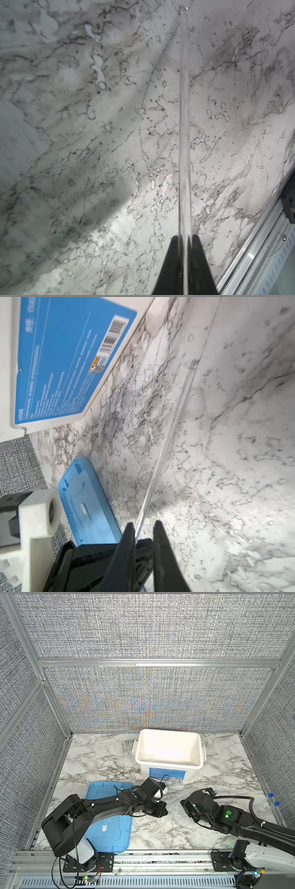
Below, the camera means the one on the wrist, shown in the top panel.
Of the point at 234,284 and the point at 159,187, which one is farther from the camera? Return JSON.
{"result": "point at 234,284"}

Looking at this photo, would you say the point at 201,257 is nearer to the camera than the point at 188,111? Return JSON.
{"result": true}

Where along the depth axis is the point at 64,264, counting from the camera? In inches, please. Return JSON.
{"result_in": 4.7}

